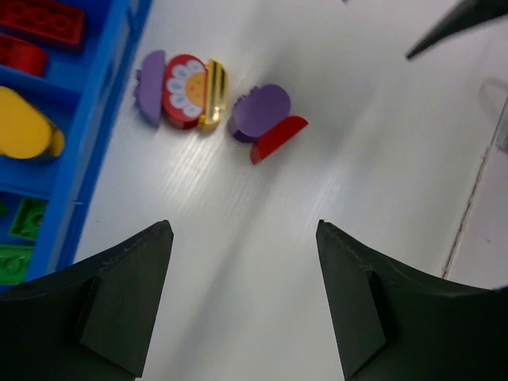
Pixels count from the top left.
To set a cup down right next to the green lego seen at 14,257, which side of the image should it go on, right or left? Left
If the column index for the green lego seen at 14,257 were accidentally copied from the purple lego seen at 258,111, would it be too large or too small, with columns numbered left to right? Too large
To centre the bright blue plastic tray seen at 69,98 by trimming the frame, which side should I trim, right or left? Right
